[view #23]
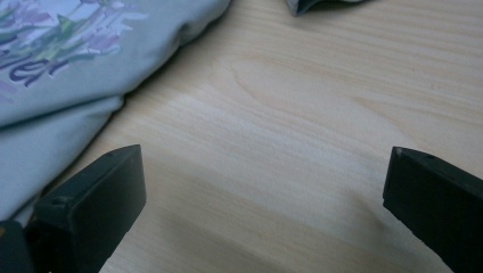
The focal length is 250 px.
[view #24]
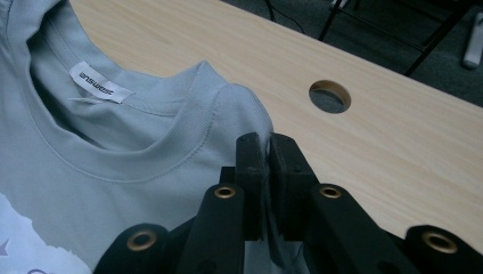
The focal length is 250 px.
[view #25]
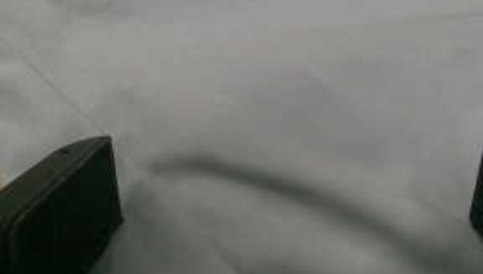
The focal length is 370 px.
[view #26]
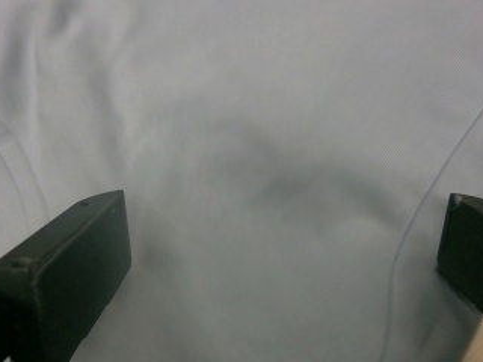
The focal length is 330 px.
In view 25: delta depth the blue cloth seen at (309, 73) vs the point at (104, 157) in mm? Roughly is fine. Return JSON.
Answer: {"answer_mm": 48}
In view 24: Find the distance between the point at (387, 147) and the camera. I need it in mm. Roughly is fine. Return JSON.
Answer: {"answer_mm": 260}
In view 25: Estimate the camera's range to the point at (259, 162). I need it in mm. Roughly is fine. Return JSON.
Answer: {"answer_mm": 115}
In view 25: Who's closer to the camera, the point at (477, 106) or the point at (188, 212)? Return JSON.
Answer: {"answer": "point at (188, 212)"}
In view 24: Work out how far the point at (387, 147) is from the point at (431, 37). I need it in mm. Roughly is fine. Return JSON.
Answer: {"answer_mm": 1567}
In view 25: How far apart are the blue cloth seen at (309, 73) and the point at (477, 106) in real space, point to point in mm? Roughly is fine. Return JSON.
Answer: {"answer_mm": 60}
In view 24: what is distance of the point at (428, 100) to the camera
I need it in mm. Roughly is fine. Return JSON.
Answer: {"answer_mm": 299}
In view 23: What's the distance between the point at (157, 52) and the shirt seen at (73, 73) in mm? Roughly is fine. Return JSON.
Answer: {"answer_mm": 48}
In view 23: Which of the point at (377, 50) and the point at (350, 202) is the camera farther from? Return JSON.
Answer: {"answer": "point at (377, 50)"}
